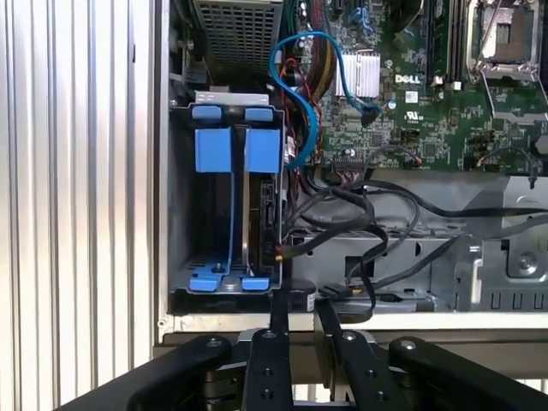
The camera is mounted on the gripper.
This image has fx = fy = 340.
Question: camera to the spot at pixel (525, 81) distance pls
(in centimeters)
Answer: ~35.5 cm

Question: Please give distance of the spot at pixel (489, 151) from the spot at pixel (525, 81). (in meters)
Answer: ~0.083 m

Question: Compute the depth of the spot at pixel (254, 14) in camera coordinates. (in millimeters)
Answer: ~206 mm

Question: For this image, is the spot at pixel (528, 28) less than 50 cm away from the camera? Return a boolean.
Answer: true

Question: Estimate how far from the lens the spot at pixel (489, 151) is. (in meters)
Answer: ~0.355 m

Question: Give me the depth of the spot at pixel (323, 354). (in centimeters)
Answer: ~13.0 cm

